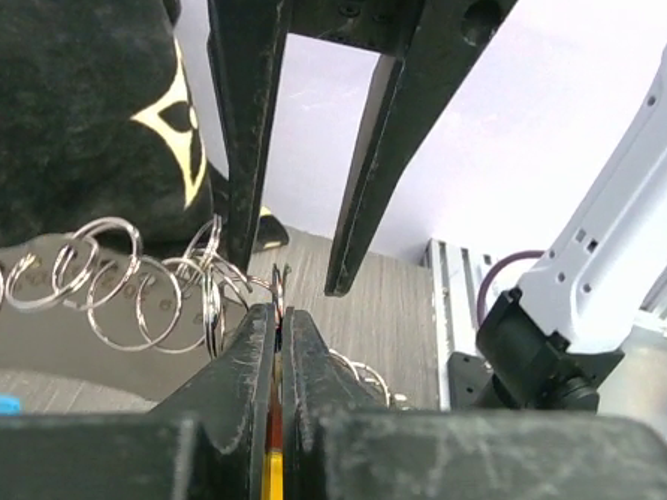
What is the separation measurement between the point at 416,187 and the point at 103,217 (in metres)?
0.384

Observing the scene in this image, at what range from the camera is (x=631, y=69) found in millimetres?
650

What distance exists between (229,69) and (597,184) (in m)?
0.317

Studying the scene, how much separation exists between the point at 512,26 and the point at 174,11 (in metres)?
0.363

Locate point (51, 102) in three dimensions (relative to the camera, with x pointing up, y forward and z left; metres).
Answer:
(0.113, 0.432, 0.216)

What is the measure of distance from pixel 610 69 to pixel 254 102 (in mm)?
624

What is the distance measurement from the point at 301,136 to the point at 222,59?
0.582 meters

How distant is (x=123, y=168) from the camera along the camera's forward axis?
0.496 m

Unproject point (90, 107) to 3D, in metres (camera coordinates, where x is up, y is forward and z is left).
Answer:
(0.116, 0.458, 0.196)

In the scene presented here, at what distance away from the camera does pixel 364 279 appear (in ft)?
2.155

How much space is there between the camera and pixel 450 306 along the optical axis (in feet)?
2.172

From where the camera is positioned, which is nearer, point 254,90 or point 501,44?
point 254,90

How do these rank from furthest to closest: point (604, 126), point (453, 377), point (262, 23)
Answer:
point (604, 126), point (453, 377), point (262, 23)

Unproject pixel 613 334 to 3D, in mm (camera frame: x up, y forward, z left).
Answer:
(-55, 398, -182)

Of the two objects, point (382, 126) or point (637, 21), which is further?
point (637, 21)

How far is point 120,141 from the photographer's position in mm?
486

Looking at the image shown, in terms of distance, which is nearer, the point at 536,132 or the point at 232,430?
the point at 232,430

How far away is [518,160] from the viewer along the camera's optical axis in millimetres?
710

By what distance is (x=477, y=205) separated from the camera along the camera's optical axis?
0.745 m

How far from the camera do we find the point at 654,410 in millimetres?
612

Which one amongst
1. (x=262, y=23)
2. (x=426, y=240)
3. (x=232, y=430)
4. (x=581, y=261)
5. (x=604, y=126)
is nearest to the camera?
(x=232, y=430)

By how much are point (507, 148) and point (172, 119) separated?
39.1 cm

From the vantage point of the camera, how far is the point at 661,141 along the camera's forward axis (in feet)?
1.120
